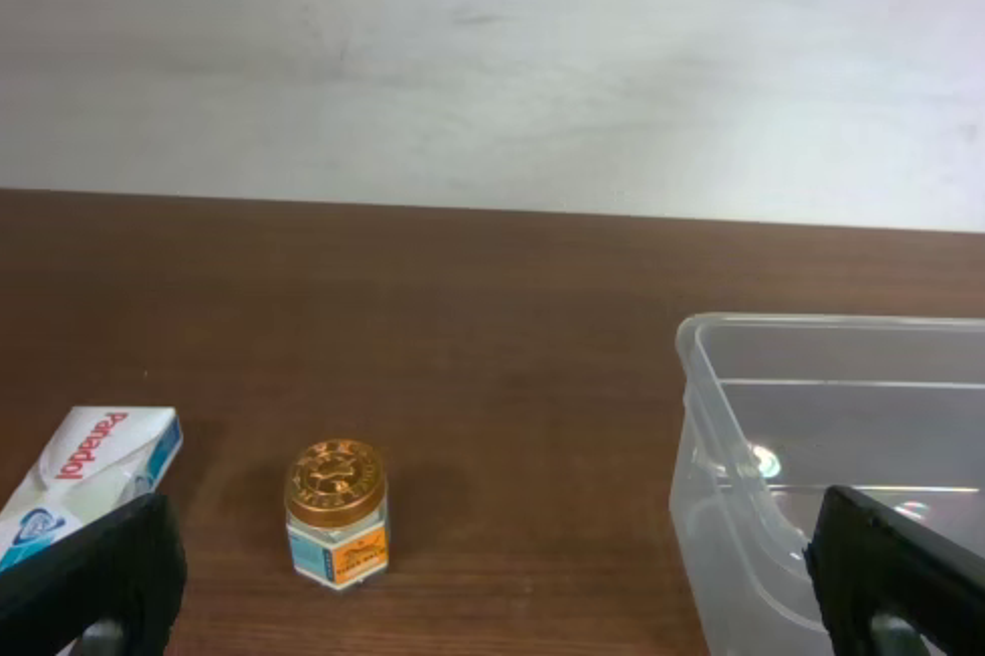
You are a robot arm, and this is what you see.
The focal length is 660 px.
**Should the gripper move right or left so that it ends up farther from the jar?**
Right.

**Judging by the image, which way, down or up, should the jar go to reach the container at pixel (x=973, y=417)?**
Up.

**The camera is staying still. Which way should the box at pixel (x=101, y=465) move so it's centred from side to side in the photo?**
Right.

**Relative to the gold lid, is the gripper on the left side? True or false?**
False.

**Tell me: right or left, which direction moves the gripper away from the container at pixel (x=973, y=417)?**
Left.

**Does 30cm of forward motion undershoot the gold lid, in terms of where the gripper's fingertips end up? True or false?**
False.

